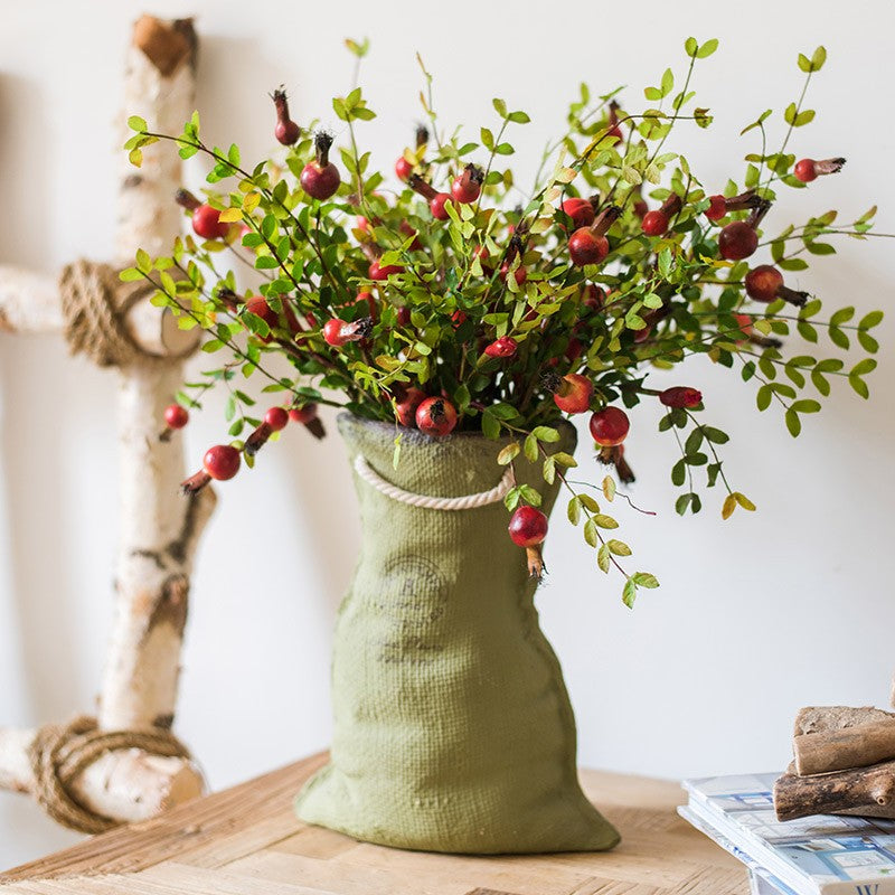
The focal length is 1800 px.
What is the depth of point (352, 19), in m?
1.191
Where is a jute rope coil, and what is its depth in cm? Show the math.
Pixel: (79, 754)
Opposite edges: (35, 789), (169, 731)
Size in pixels = sqrt((169 - 35)**2 + (789 - 731)**2) = 146 px
Actual size ~ 9.7 cm
Distance from the camera = focal length * actual size / size in pixels = 1800 * 9.7 / 146 = 119.6 cm
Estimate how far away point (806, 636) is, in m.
1.084
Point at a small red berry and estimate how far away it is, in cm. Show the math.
Pixel: (320, 171)
Opposite edges: (319, 199), (322, 132)
Size in pixels = sqrt((322 - 319)**2 + (199 - 132)**2) = 67 px
Actual size ~ 3.5 cm
Distance from the camera = focal length * actual size / size in pixels = 1800 * 3.5 / 67 = 94.0 cm
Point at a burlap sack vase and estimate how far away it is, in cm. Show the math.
Pixel: (448, 672)
Opposite edges: (414, 431), (471, 850)
Size in pixels = sqrt((471 - 414)**2 + (850 - 431)**2) = 423 px
Actual size ~ 23.0 cm
Distance from the camera = focal length * actual size / size in pixels = 1800 * 23.0 / 423 = 97.9 cm
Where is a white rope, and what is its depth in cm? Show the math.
Pixel: (433, 500)
Opposite edges: (355, 471), (502, 499)
Size in pixels = sqrt((502 - 355)**2 + (499 - 471)**2) = 150 px
Actual size ~ 8.0 cm
Distance from the camera = focal length * actual size / size in pixels = 1800 * 8.0 / 150 = 96.0 cm
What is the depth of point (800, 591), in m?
1.084
